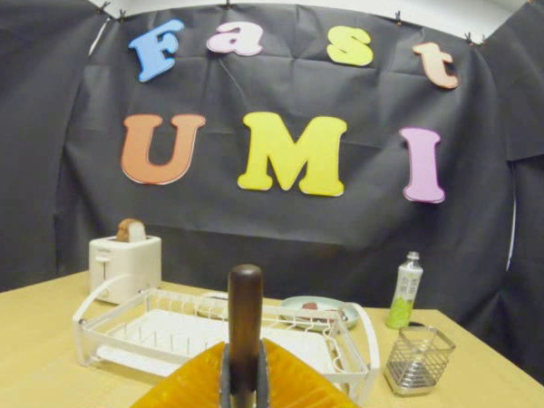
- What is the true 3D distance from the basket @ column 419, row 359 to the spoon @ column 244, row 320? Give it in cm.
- Approximately 34.9 cm.
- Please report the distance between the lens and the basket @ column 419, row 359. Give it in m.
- Approximately 0.306 m.
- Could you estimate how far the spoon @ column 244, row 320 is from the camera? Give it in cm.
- Approximately 10.7 cm.
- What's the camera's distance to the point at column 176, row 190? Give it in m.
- Approximately 0.957 m.
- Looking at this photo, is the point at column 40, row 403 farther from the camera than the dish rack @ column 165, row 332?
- No.
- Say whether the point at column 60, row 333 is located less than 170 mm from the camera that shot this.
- No.
